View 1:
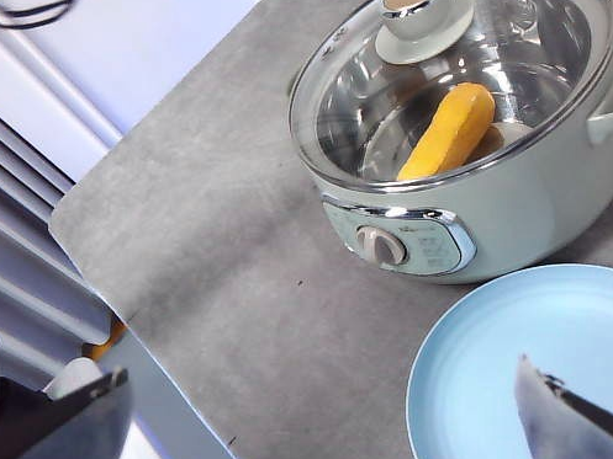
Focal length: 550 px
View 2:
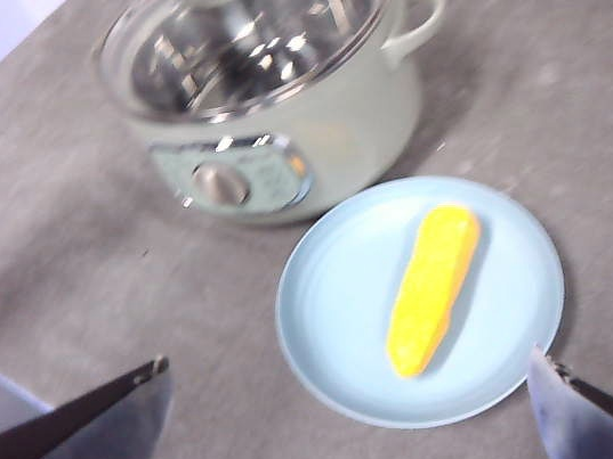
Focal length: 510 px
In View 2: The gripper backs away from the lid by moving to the right.
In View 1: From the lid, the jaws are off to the left as seen in the photo.
